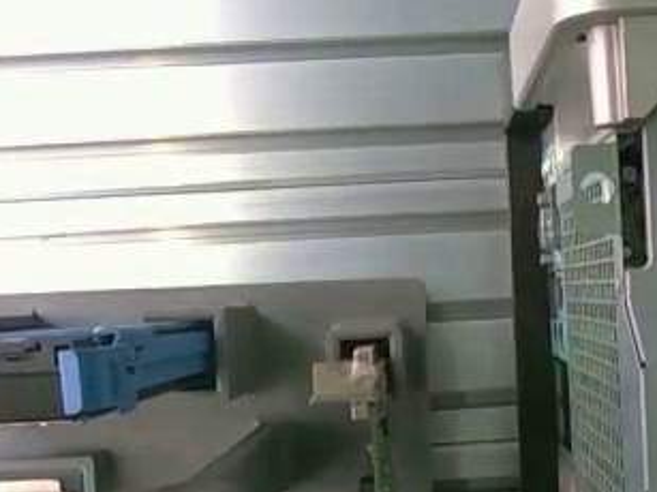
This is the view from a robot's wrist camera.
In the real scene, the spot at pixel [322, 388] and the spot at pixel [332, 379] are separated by 0.4 cm, point to point.
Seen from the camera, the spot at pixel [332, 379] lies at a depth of 25.3 cm.
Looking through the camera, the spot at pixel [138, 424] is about 38.0 cm away.
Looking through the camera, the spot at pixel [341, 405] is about 37.1 cm away.
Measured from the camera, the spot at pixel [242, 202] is 38.8 cm away.
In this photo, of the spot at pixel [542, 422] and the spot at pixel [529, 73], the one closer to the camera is the spot at pixel [529, 73].
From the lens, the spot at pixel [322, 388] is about 25.4 cm away.
